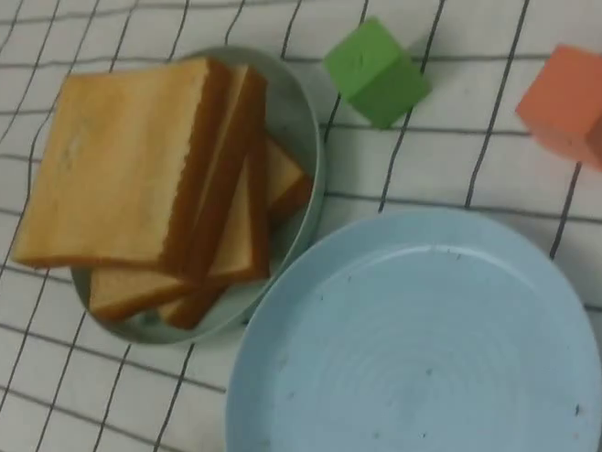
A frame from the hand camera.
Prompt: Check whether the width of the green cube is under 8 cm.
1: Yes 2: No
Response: 1: Yes

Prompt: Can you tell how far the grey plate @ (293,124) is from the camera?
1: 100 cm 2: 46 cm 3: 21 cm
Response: 2: 46 cm

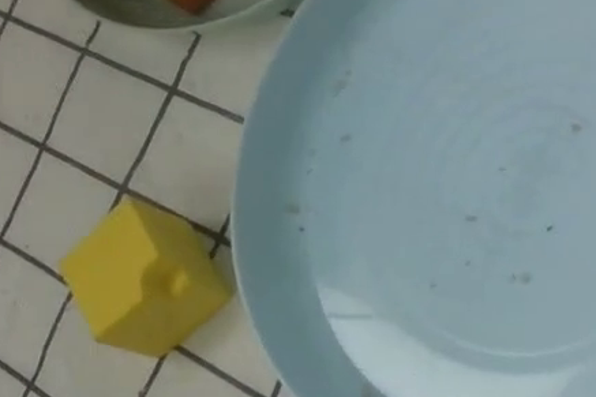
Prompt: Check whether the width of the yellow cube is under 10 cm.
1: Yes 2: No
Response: 1: Yes

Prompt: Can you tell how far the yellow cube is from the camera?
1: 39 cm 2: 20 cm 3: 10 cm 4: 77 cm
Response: 1: 39 cm

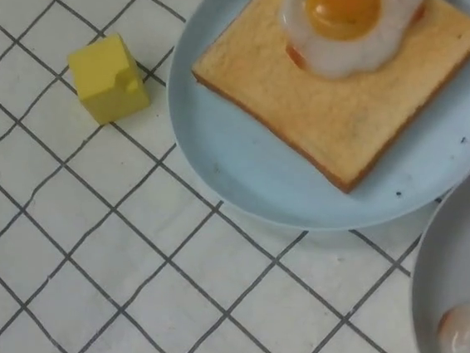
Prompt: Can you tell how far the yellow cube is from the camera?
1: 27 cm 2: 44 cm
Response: 2: 44 cm

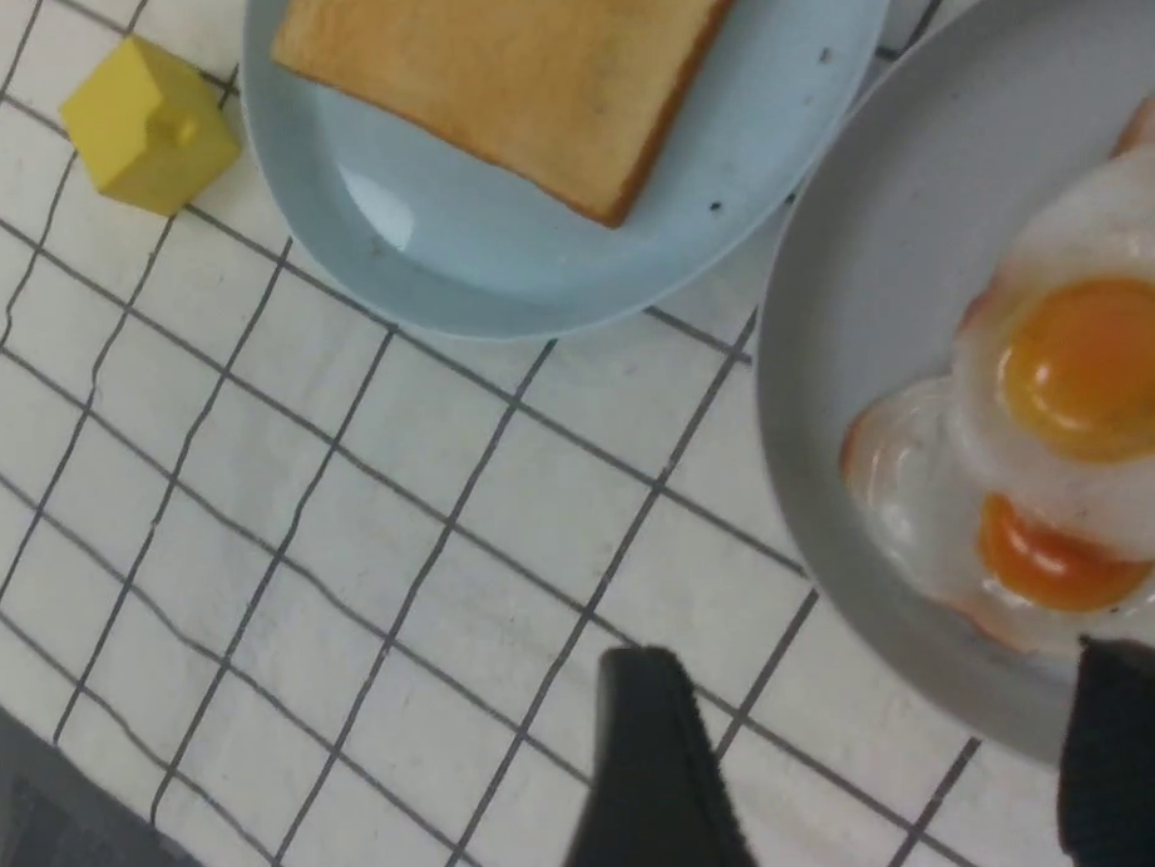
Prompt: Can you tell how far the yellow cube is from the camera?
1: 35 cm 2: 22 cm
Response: 1: 35 cm

